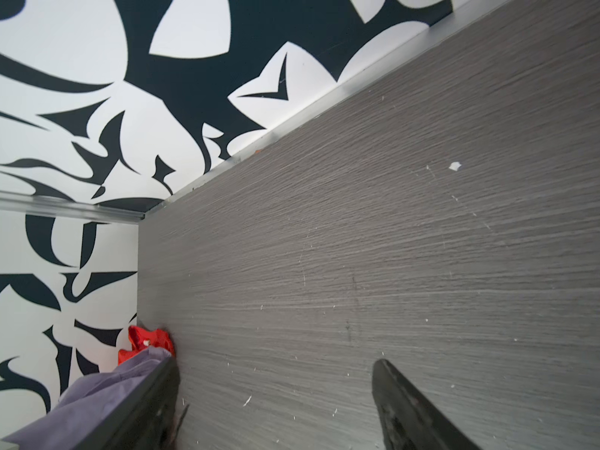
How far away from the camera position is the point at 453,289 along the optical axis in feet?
0.70

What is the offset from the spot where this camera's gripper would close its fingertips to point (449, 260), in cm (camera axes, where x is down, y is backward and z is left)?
(-2.4, -12.5, -13.0)

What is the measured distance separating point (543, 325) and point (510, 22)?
0.689 feet

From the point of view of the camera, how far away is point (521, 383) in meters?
0.19

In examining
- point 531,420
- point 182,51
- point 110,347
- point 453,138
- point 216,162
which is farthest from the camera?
point 110,347

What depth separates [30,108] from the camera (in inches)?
11.28

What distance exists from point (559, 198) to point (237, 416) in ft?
1.33

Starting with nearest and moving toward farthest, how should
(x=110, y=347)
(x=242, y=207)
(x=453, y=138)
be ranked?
(x=453, y=138), (x=242, y=207), (x=110, y=347)

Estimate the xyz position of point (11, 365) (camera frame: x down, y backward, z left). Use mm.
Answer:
(277, -468, 607)

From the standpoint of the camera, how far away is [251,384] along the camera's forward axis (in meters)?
0.34

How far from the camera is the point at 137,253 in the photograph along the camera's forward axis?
2.269ft

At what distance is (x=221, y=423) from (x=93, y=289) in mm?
487

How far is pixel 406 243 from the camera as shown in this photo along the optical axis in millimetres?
239

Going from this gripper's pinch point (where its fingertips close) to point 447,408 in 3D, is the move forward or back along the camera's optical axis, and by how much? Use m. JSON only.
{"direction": "forward", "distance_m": 0.114}

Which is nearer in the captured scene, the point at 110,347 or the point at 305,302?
the point at 305,302

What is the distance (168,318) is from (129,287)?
0.869ft

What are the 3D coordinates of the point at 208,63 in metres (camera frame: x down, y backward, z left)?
(-0.164, -0.267, 0.101)

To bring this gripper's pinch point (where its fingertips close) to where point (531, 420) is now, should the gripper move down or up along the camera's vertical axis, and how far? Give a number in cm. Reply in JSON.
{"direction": "down", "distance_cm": 6.9}

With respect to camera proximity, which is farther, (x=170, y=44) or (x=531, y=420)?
(x=170, y=44)

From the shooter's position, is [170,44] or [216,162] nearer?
[170,44]

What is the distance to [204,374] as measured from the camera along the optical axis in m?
0.40

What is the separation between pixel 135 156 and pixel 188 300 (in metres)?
0.26

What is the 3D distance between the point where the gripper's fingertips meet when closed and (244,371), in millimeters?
298

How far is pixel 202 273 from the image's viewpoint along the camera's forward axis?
1.425 ft

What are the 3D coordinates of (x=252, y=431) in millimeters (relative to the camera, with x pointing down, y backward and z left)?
(256, -326, 64)

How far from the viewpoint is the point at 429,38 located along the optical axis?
259 mm

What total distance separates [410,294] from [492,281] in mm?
58
